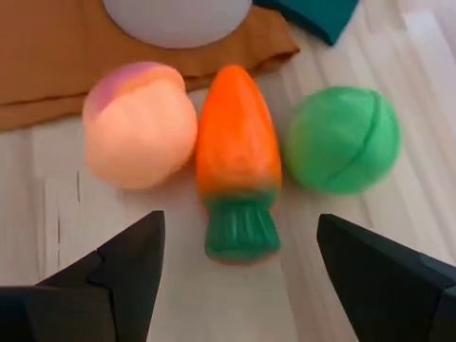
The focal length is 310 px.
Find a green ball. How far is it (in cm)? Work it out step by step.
Pixel: (344, 140)
Edge pixels: (286, 140), (400, 140)
Size in pixels = 400 − 286 = 114 px
Real size ≈ 4.7 cm
Depth = focal length × real size / size in pixels = 310 × 4.7 / 114 = 12.8 cm
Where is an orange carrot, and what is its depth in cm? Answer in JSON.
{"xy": [238, 142], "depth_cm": 12.6}
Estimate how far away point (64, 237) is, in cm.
14.4
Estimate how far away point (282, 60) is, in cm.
17.5
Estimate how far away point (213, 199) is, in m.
0.124
